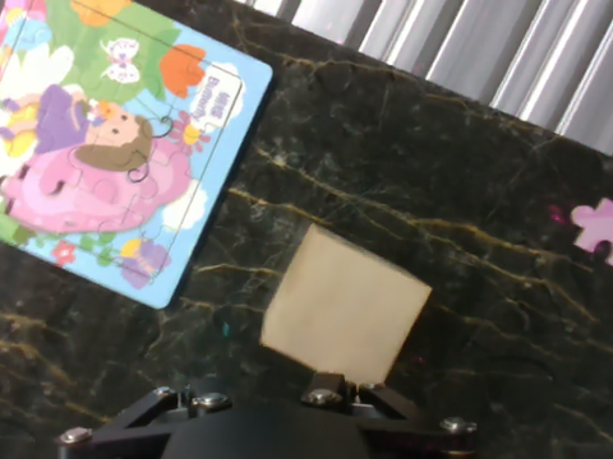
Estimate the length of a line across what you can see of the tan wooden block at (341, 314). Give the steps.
True size ~ 6.0 cm
Edges: (314, 368), (372, 253)
Size in the image = sqrt((372 - 314)**2 + (368 - 253)**2) = 129 px
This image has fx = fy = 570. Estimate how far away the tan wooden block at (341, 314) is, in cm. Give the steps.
Distance from the camera = focal length * true size / size in the image = 570 * 6.0 / 129 = 26.5 cm
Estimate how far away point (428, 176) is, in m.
0.324
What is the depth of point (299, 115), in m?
0.323
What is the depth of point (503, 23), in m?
0.321
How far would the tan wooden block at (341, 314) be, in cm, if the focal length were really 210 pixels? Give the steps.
Distance from the camera = focal length * true size / size in the image = 210 * 6.0 / 129 = 9.8 cm
